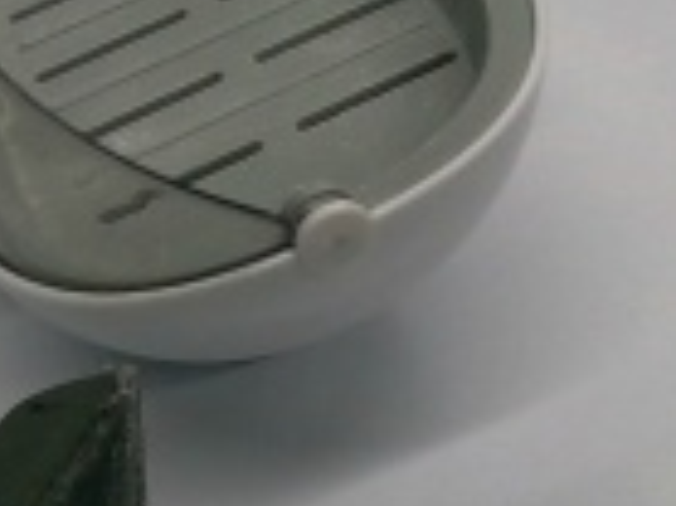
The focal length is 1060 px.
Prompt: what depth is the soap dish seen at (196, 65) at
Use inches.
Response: 6.6

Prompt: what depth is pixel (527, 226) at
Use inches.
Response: 7.7

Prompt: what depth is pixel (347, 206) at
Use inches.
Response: 5.0

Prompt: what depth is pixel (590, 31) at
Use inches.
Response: 9.3

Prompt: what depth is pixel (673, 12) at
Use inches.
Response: 9.5

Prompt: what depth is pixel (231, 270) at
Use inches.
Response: 5.0

